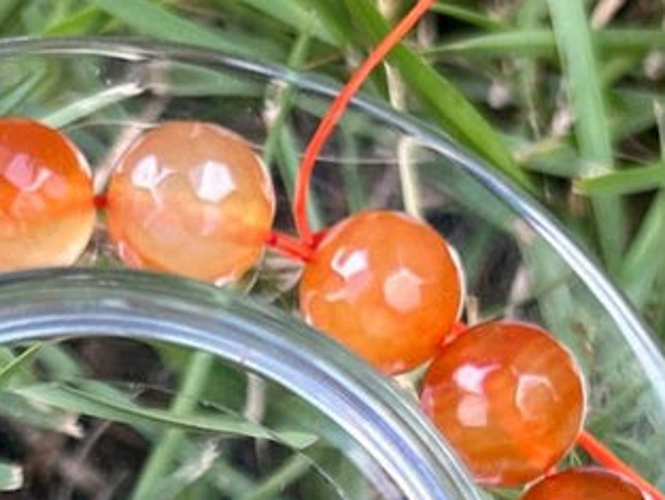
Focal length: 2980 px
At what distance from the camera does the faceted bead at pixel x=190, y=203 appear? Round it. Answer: It's 18 centimetres away.
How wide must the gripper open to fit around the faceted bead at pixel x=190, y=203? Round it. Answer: I'd estimate 1 centimetre.
